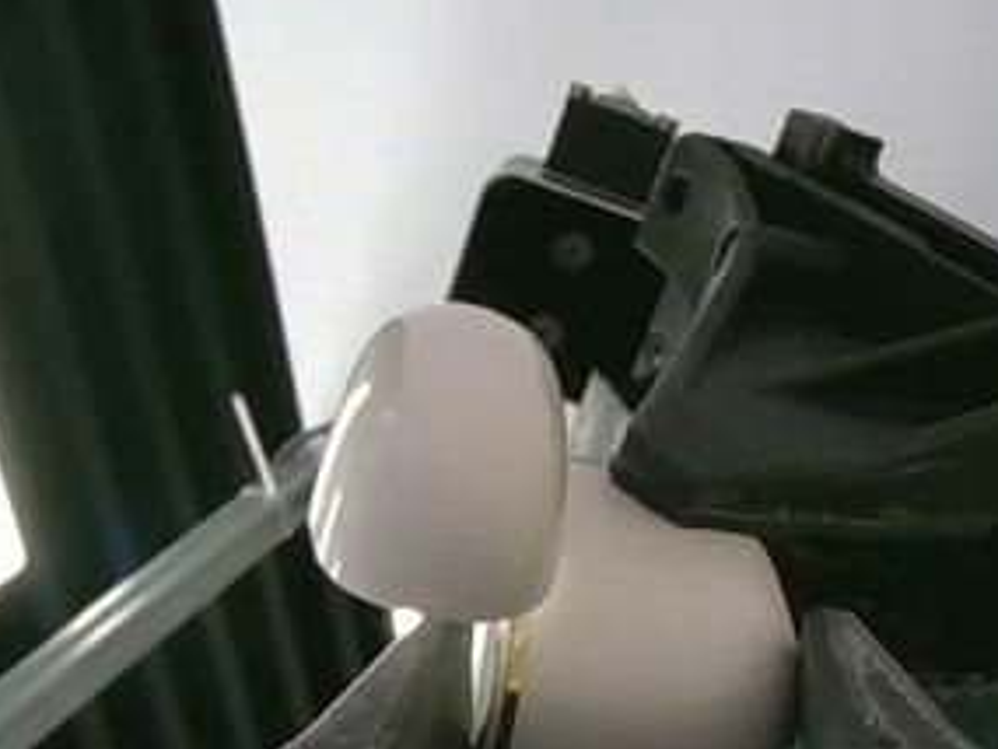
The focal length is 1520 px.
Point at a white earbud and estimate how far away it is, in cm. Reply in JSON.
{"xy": [439, 484], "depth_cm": 12.5}
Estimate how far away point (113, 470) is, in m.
2.383
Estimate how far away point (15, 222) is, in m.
2.148
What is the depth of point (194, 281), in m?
2.467
